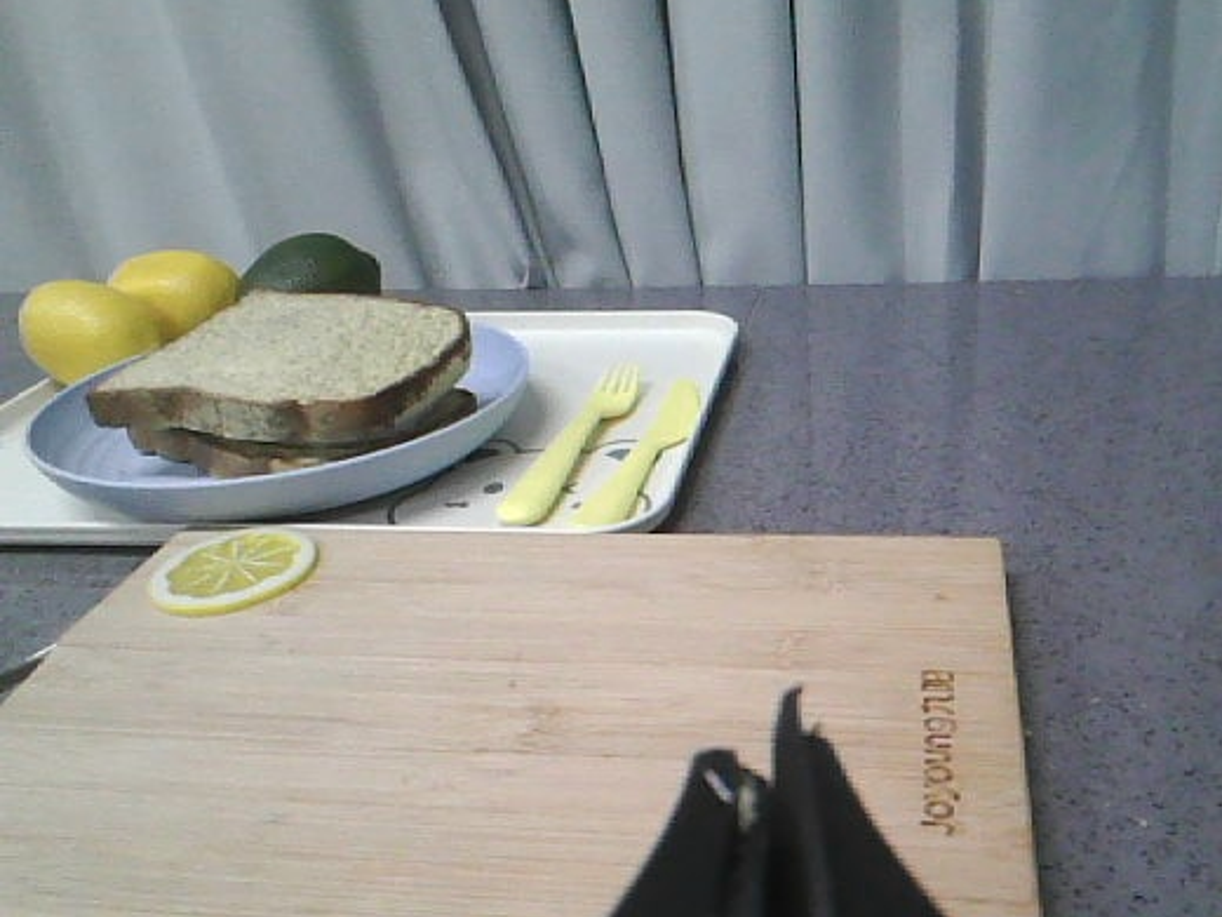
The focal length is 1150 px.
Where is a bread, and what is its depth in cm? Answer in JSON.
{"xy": [290, 367], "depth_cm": 50.6}
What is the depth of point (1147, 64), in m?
0.69
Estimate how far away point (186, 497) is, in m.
0.47
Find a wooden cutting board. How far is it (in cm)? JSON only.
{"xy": [320, 826], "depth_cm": 32.0}
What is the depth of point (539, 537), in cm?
45.5
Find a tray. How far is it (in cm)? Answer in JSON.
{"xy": [572, 344], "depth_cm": 68.5}
